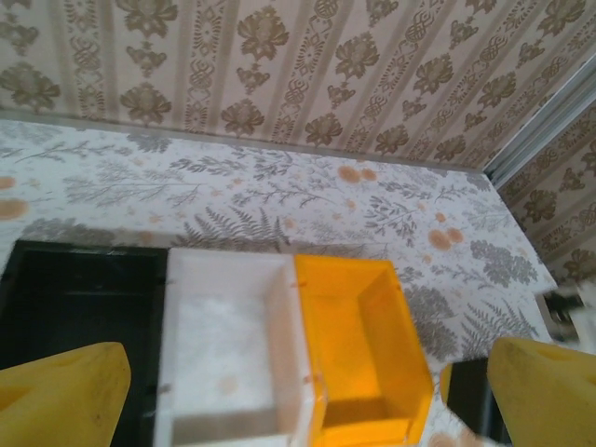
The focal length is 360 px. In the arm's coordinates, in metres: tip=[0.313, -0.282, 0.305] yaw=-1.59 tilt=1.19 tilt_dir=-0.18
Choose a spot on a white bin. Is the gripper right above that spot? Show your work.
White bin: pixel (228, 264)
Spot straight below the gripper: below the picture
Offset right in the picture ≈ -0.001 m
Offset up in the picture ≈ 0.162 m
Picture right, in the arm's axes = (cos(yaw), sin(yaw)) = (cos(-1.59), sin(-1.59)) = (-0.019, -1.000)
Picture up, in the arm's axes = (-sin(yaw), cos(yaw)) = (1.000, -0.019)
Move = offset right × picture right + offset up × picture up = -0.001 × (-0.019, -1.000) + 0.162 × (1.000, -0.019) = (0.162, -0.002) m
Goal = tip + move = (0.313, -0.282) + (0.162, -0.002) = (0.475, -0.284) m
Length of the move = √(0.162² + (-0.002)²) = 0.162 m
Lined up (within 0.02 m)? 0.162 ≥ 0.02, so no
